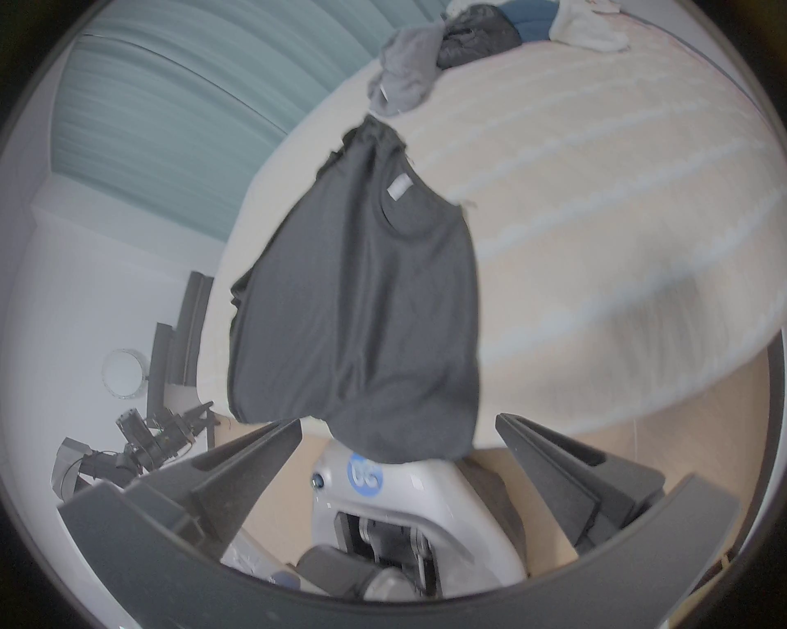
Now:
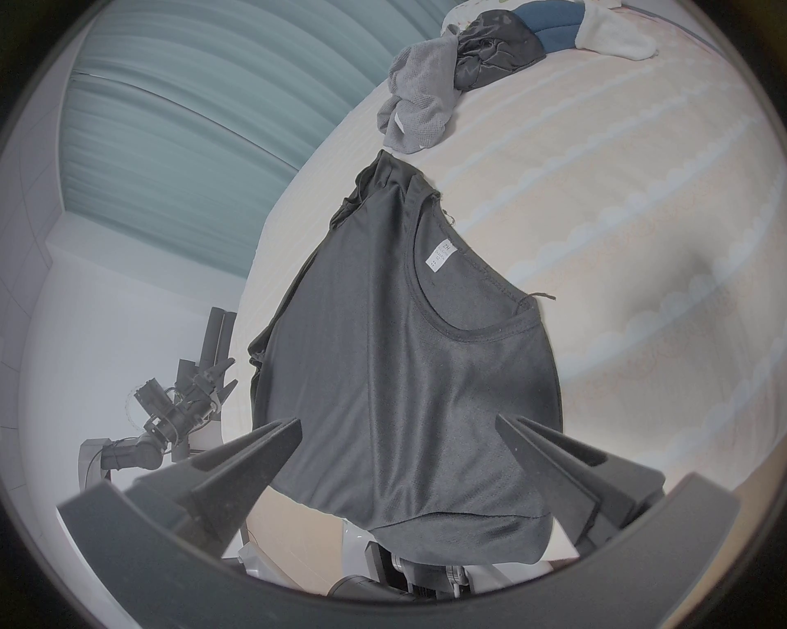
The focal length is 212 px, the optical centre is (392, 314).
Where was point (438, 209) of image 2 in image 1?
[403, 155]
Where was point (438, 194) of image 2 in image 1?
[405, 145]
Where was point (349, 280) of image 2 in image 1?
[327, 214]
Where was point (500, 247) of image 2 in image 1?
[443, 178]
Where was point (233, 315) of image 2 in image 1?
[211, 278]
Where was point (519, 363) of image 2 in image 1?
[447, 250]
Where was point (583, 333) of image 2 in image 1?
[497, 226]
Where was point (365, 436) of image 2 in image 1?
[328, 332]
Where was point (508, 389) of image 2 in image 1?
[439, 269]
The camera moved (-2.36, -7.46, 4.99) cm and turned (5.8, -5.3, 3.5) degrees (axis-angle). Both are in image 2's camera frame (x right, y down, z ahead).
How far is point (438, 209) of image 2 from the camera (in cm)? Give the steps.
In image 1: (403, 155)
Lens distortion: too large to triangulate
Depth by eye ≈ 21.5 cm
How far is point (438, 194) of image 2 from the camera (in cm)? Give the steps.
In image 1: (405, 145)
Lens distortion: too large to triangulate
Depth by eye ≈ 21.9 cm
